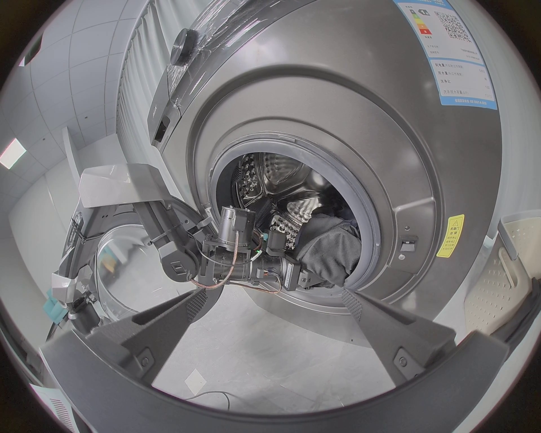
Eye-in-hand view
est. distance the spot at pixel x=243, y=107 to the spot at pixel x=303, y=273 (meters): 0.26
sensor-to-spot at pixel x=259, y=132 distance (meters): 0.16
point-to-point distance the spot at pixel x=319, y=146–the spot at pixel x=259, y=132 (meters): 0.07
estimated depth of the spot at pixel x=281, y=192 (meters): 0.57
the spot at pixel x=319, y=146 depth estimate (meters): 0.13
